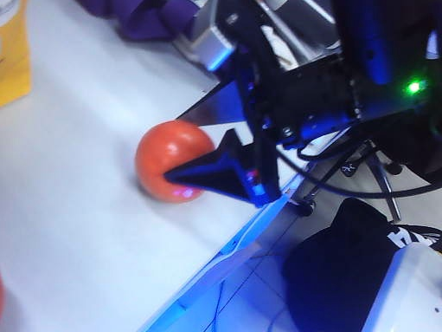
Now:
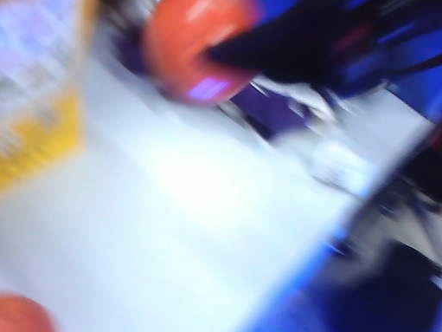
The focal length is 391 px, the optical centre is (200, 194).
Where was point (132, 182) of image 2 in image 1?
[90, 129]
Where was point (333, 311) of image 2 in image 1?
[294, 266]
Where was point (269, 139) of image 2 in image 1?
hidden
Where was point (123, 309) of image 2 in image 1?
[81, 257]
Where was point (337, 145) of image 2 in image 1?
hidden
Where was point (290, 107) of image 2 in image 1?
hidden
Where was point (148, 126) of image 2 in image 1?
[106, 70]
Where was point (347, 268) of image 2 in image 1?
[308, 225]
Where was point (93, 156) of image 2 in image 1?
[46, 100]
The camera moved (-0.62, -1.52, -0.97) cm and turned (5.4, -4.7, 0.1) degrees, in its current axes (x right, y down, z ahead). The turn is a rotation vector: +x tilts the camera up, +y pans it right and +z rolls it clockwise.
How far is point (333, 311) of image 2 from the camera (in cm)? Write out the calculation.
Same point in image 1: (294, 266)
Lens distortion: small
Corrected for the turn = (294, 266) rotated by (-5.4, 4.7, -0.1) degrees = (331, 307)
Shift in y = 307 - 311 = -4 px, too small to triangulate
Estimated depth ≈ 129.7 cm
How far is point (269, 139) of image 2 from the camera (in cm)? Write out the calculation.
Same point in image 1: hidden, so can't triangulate
Estimated depth ≈ 53.2 cm
